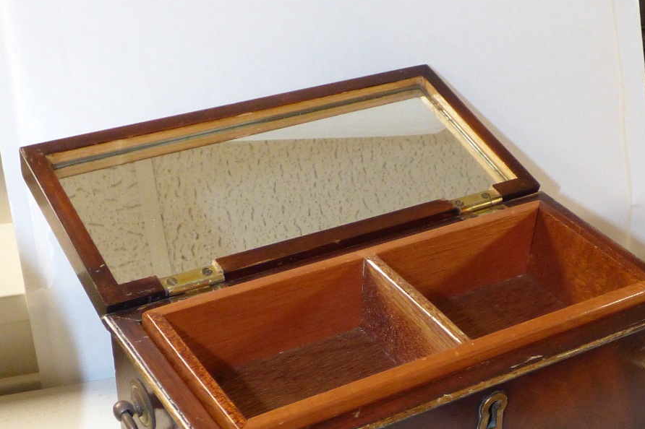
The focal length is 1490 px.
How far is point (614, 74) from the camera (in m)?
0.854
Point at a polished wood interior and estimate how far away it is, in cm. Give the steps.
Pixel: (390, 316)
Edges: (181, 370), (625, 255)
Span in pixels = √((625 - 181)² + (370 - 255)²) = 459 px
Physical span ≈ 21.4 cm
Distance = focal length · physical span / span in pixels = 1490 · 21.4 / 459 = 69.5 cm
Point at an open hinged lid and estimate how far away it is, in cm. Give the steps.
Pixel: (265, 185)
Edges: (48, 220), (500, 143)
Span in pixels = √((500 - 48)² + (220 - 143)²) = 459 px
Physical span ≈ 22.5 cm
Distance = focal length · physical span / span in pixels = 1490 · 22.5 / 459 = 73.0 cm
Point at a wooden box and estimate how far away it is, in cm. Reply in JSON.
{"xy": [349, 351], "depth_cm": 71.4}
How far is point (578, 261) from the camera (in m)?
0.725
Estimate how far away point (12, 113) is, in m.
0.739
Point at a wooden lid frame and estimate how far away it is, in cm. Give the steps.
Pixel: (248, 123)
Edges: (43, 207), (494, 138)
Span in pixels = √((494 - 43)² + (207 - 138)²) = 456 px
Physical span ≈ 22.0 cm
Distance = focal length · physical span / span in pixels = 1490 · 22.0 / 456 = 71.9 cm
